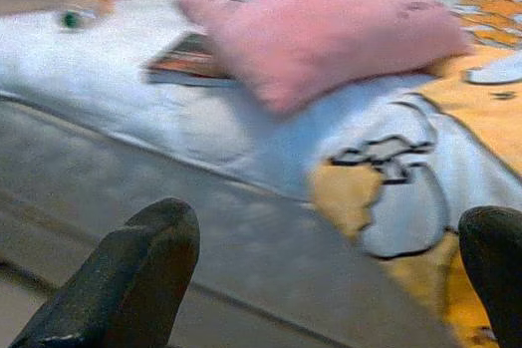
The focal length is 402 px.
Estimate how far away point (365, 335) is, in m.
0.534
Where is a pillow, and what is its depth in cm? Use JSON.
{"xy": [323, 31], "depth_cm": 47.6}
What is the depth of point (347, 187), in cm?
45.7
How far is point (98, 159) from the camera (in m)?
0.651
